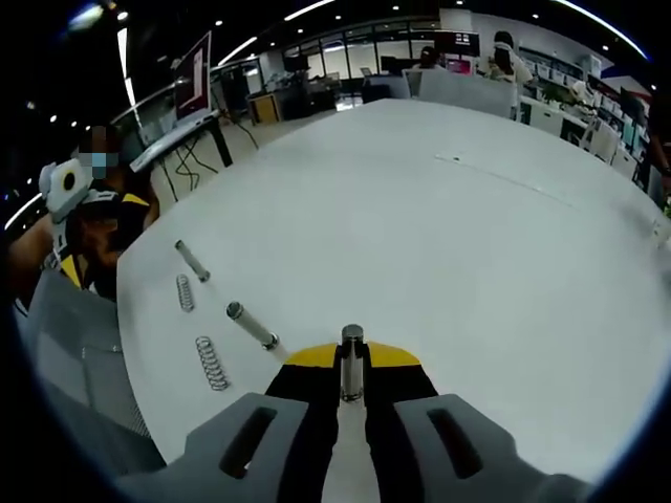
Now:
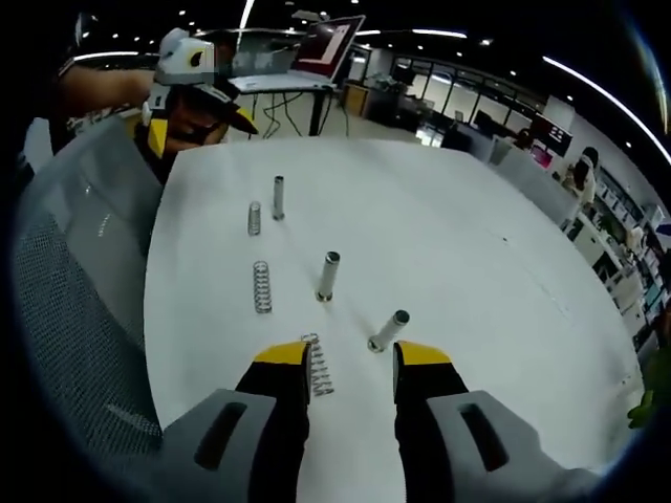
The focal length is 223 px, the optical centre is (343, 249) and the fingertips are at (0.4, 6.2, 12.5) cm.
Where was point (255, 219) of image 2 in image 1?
[184, 294]
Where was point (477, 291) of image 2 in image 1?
[450, 232]
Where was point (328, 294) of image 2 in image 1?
[271, 340]
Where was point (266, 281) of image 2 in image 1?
[213, 356]
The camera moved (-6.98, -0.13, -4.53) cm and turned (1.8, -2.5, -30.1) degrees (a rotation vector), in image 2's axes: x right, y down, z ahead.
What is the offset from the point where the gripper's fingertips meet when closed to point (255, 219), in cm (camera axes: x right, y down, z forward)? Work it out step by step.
Match in image 1: (184, 294)
Lens distortion: too large to triangulate
Estimated depth: about 26.0 cm
Right of the camera: about -11.0 cm
Down from the camera: about -3.7 cm
From the fingertips = (right, down, depth) - fingertips = (-11.0, -3.7, 26.0) - (0.4, 6.2, 12.5) = (-11.4, -9.9, 13.5) cm
Is that point where the fingertips would close? no
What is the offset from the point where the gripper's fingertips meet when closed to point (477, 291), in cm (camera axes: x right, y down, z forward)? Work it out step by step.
Match in image 1: (450, 232)
Lens distortion: too large to triangulate
Estimated depth: about 25.9 cm
Right of the camera: about 18.1 cm
Down from the camera: about 5.8 cm
From the fingertips = (right, down, depth) - fingertips = (18.1, 5.8, 25.9) - (0.4, 6.2, 12.5) = (17.7, -0.4, 13.4) cm
Is that point where the fingertips would close? no
